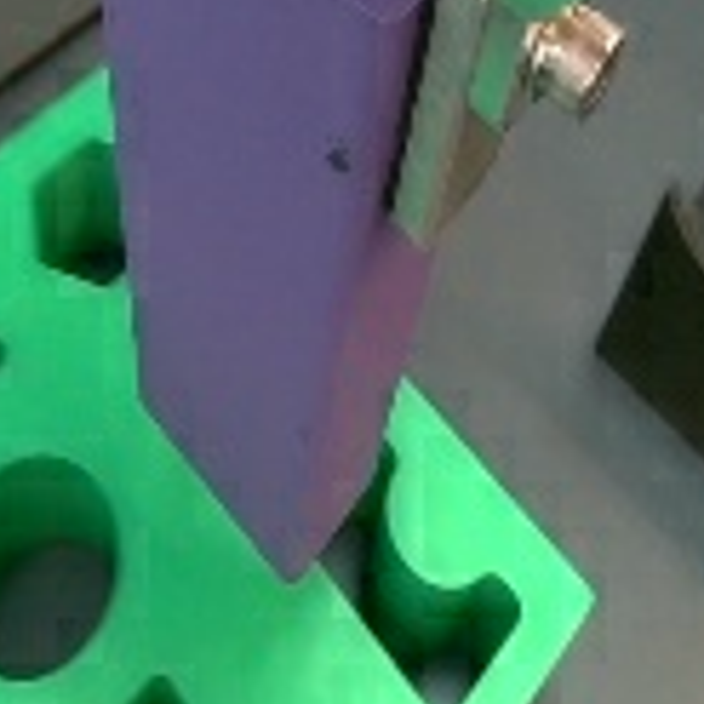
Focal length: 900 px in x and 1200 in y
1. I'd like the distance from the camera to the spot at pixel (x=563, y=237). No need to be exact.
40 centimetres
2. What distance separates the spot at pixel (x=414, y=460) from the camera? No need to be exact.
29 centimetres
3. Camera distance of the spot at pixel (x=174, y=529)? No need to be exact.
27 centimetres
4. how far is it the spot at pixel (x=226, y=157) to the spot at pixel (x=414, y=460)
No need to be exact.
16 centimetres
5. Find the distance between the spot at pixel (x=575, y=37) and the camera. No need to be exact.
11 centimetres
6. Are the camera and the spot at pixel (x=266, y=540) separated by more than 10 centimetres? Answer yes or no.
Yes
